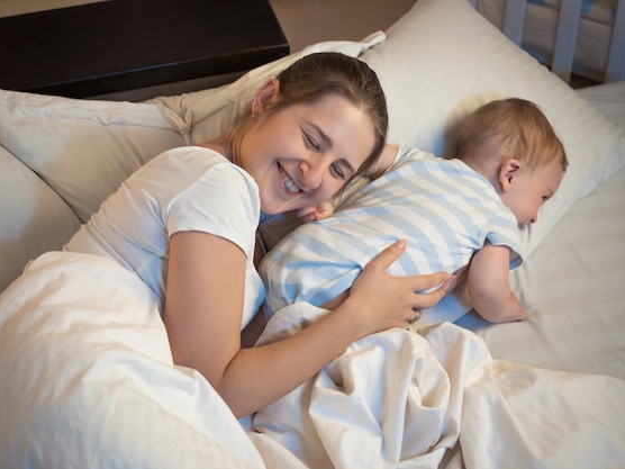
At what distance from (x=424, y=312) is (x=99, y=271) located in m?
0.60

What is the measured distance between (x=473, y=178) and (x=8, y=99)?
91cm

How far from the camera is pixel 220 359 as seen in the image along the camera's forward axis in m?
1.00

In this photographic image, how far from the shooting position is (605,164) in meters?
1.59

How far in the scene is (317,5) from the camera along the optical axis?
3.01 meters

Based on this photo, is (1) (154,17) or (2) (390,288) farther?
(1) (154,17)

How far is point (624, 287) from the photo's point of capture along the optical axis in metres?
1.37

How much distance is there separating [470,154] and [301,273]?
48 centimetres

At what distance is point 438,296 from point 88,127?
2.46ft

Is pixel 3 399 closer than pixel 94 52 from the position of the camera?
Yes

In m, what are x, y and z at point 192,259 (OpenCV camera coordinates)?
(-0.16, 0.03, 0.97)

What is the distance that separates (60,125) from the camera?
1369 mm

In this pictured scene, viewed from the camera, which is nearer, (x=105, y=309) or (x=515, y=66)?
(x=105, y=309)

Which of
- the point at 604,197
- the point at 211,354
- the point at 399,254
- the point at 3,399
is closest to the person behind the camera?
the point at 3,399

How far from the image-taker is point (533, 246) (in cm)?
147

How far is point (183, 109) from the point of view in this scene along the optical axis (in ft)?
5.01

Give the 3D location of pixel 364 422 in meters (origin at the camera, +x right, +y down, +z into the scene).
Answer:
(0.08, 0.27, 1.03)

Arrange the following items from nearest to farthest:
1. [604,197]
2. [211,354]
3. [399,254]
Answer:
[211,354], [399,254], [604,197]

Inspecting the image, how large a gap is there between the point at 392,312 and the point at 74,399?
1.73ft

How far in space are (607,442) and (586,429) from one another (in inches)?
1.4

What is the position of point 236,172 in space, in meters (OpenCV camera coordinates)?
(-0.11, -0.09, 1.04)

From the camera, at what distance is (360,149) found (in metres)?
1.14

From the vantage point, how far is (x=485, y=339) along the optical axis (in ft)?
4.31
